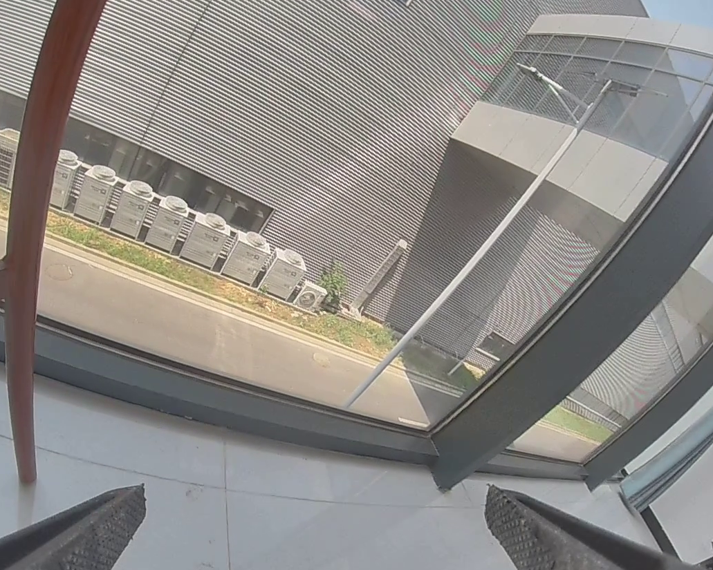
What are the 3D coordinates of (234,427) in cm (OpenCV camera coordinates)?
(-23.9, 28.2, 64.9)

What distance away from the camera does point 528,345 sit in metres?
0.909

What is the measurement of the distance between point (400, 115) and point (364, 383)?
56.4 cm

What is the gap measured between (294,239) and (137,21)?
39.1cm

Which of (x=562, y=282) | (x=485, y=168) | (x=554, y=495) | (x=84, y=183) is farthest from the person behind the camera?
(x=554, y=495)

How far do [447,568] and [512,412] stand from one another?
417 mm

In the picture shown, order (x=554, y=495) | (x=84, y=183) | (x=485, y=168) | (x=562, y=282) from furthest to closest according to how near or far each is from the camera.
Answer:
(x=554, y=495), (x=562, y=282), (x=485, y=168), (x=84, y=183)

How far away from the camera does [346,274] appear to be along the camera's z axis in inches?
25.47

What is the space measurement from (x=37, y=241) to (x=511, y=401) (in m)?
0.990

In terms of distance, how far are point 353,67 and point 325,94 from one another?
0.204 ft

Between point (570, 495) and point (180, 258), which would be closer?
point (180, 258)

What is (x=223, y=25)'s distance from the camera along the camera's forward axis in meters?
0.395

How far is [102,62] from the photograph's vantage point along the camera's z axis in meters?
0.354

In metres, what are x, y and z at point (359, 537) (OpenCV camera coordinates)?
(0.019, 0.512, 0.629)

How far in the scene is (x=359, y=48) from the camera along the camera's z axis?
47.6 cm

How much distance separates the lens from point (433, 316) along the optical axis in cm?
76.6

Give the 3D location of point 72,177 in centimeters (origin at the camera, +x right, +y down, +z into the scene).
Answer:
(-39.9, -16.6, 41.0)

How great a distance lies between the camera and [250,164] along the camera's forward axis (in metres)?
0.495

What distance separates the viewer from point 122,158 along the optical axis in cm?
42.6

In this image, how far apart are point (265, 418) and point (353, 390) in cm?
22.5

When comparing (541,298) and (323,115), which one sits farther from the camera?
(541,298)

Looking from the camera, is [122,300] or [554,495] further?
[554,495]

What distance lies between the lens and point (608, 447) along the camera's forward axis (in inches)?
67.06
